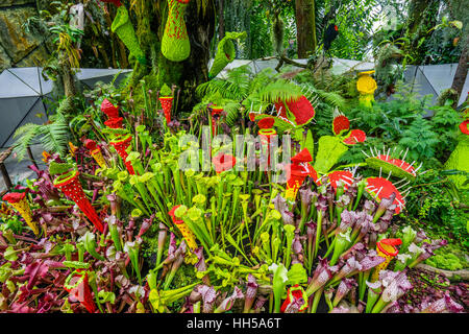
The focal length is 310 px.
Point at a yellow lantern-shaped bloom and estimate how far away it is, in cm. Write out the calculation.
Pixel: (366, 88)
Endpoints: (366, 72), (367, 106)
Span in pixels = √((367 − 366)² + (106 − 72)²) = 34 px
True span ≈ 30.8 cm
Distance from the camera = focal length × true span ÷ span in pixels = 310 × 30.8 ÷ 34 = 280.8 cm
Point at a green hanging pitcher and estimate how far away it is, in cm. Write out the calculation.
Pixel: (127, 33)
Endpoints: (117, 9), (142, 63)
Span in pixels = √((142 − 117)² + (63 − 9)²) = 60 px
True span ≈ 53.8 cm
Distance from the camera = focal length × true span ÷ span in pixels = 310 × 53.8 ÷ 60 = 278.0 cm
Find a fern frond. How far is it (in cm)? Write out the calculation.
Pixel: (279, 92)
Endpoints: (256, 93), (300, 90)
Span in pixels = √((300 − 256)² + (93 − 90)²) = 44 px
True span ≈ 36.2 cm
Distance from the camera = focal length × true span ÷ span in pixels = 310 × 36.2 ÷ 44 = 255.0 cm
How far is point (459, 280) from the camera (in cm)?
163.3
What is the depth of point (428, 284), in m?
1.600
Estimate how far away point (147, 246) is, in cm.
183.2
